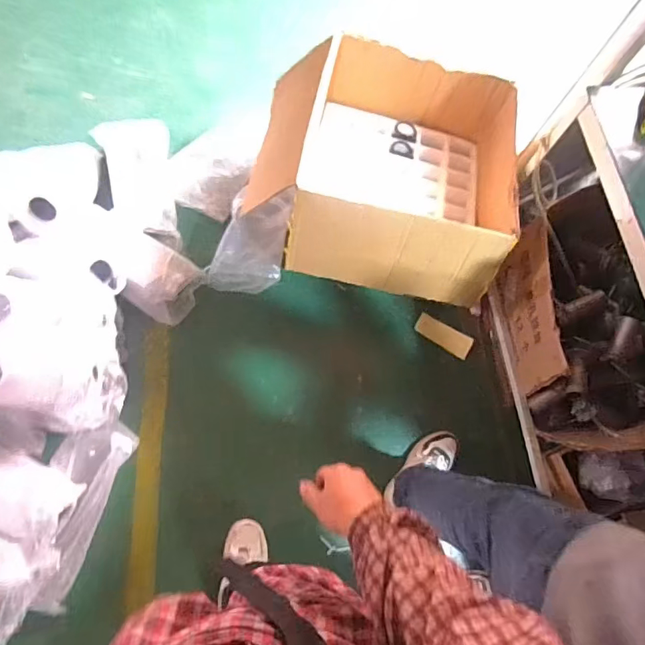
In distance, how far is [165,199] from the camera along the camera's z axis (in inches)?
59.01

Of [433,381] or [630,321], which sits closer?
[630,321]

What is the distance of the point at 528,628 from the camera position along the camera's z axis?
1.127 ft

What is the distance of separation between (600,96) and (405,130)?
0.619 metres

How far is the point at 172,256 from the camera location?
1371 mm

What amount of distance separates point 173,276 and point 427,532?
105.0 cm

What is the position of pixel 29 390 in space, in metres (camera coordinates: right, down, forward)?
(-0.651, 0.151, 1.057)

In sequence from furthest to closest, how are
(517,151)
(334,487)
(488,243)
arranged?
(517,151), (488,243), (334,487)

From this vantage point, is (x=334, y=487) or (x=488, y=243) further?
(x=488, y=243)

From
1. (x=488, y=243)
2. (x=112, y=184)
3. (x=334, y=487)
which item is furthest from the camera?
(x=112, y=184)

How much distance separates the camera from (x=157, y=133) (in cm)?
161.0

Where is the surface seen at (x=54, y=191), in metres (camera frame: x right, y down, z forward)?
(-0.749, -0.366, 1.331)

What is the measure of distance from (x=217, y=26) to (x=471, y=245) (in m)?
1.414

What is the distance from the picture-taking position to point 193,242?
1549 mm

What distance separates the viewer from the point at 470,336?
153.5cm

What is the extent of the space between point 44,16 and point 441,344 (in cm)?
190.2

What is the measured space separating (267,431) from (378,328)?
1.528 feet

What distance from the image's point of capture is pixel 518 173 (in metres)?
1.255

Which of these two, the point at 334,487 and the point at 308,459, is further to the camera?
the point at 308,459

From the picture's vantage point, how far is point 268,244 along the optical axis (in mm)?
1443

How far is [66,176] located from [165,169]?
0.297 meters

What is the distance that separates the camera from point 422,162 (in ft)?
5.058

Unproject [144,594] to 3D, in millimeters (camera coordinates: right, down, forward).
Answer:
(-451, 689, 1206)
